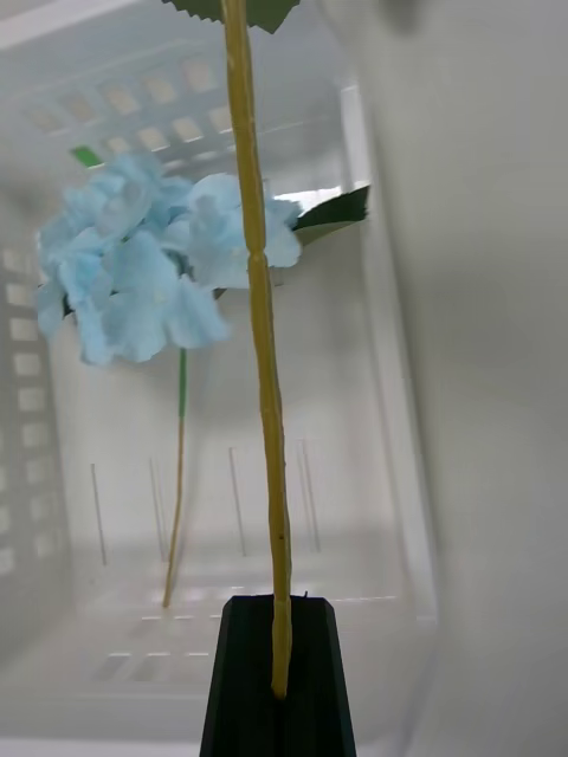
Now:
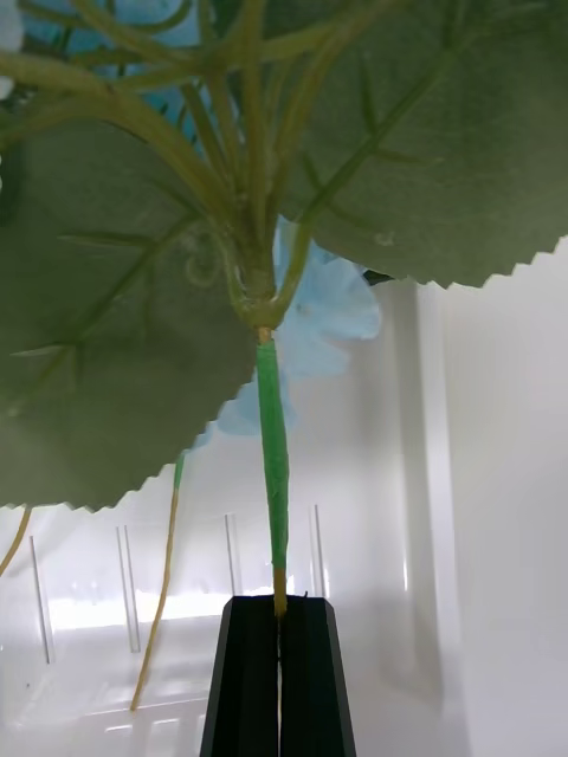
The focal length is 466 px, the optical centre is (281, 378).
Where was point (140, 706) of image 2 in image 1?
[170, 606]
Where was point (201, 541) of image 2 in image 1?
[211, 469]
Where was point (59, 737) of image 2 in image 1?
[112, 623]
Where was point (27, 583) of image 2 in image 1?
[90, 501]
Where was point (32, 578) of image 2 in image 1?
[93, 497]
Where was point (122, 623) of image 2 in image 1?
[155, 537]
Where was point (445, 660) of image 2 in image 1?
[414, 574]
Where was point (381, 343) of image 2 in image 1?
[351, 295]
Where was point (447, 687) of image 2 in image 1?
[419, 601]
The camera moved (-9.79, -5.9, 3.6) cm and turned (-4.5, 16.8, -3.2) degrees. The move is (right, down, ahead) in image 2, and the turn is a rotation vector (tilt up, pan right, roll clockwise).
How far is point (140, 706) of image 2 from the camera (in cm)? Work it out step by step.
Same point in image 1: (170, 606)
Lens distortion: too large to triangulate
Estimated depth ~ 26.3 cm
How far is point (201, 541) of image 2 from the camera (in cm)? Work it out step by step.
Same point in image 1: (211, 469)
Lens distortion: small
With the camera's turn undone = (211, 469) rotated by (4.5, -16.8, 3.2) degrees = (58, 430)
Parallax in x = 58 - 201 = -143 px
Pixels from centre = 58 - 281 = -223 px
Depth = (focal length * move right - pixels from centre * move ahead) / parallax = (466 * (-9.79) - (-223) * 3.6) / (-143) = (-4562.14 - (-802.8)) / (-143) = -3759.34 / (-143) = 26.3 cm
